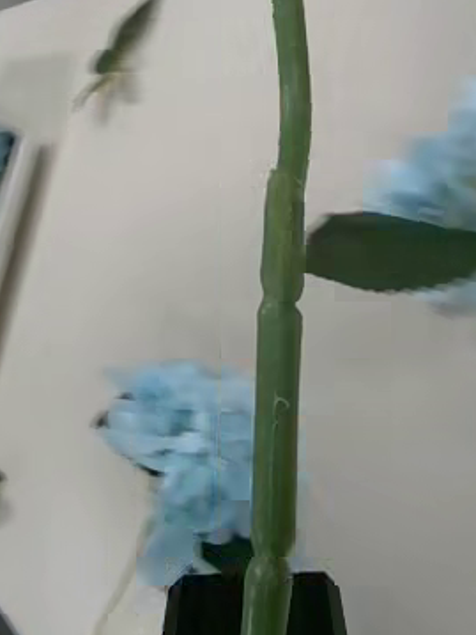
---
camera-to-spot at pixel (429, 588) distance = 40.5 cm
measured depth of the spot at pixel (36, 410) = 77.7 cm
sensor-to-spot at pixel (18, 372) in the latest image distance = 82.5 cm
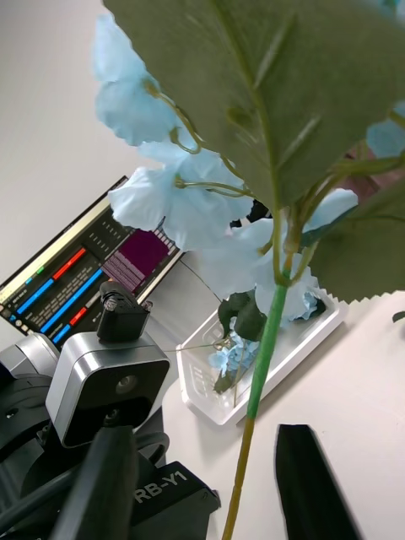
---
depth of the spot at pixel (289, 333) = 74.0 cm
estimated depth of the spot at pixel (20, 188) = 192.4 cm
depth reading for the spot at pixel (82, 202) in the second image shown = 203.3 cm
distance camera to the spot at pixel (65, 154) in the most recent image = 200.5 cm
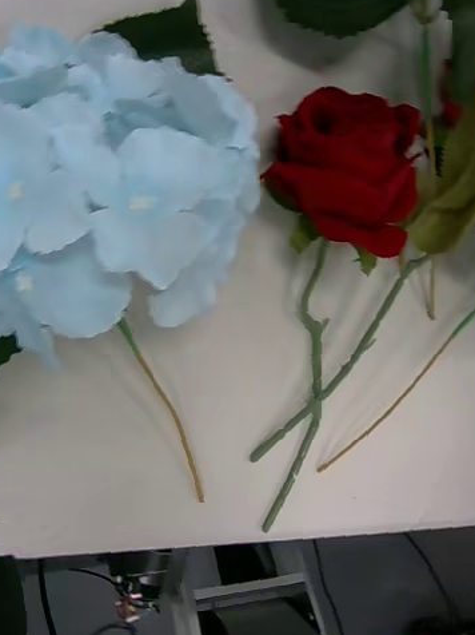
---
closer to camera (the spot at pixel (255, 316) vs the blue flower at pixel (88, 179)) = the blue flower at pixel (88, 179)
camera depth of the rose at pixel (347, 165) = 24.2 cm
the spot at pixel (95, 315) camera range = 16.7 cm
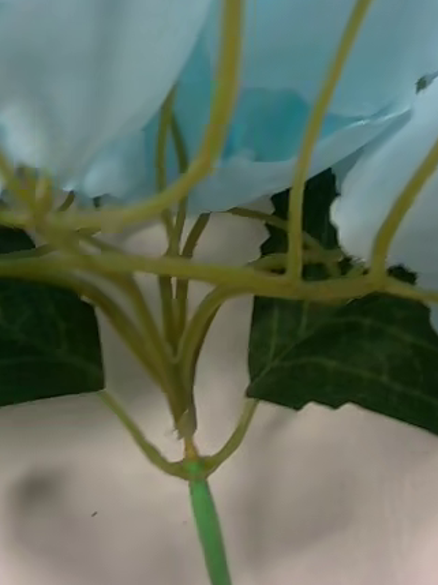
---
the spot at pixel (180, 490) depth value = 12.5 cm
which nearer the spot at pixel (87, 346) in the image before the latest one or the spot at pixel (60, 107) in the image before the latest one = the spot at pixel (60, 107) in the image before the latest one
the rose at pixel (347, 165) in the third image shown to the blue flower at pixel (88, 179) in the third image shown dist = 12.6 cm
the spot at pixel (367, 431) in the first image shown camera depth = 44.9 cm
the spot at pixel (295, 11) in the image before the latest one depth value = 24.1 cm
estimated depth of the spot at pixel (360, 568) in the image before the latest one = 176.2 cm
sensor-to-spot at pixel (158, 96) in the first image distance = 68.9 cm
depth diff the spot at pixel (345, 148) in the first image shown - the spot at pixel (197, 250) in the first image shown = -11.2 cm
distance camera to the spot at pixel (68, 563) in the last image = 12.5 cm
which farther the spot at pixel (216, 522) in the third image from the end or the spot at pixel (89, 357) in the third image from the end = the spot at pixel (216, 522) in the third image from the end
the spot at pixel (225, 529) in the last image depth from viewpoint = 12.7 cm
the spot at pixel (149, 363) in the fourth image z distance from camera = 11.5 cm
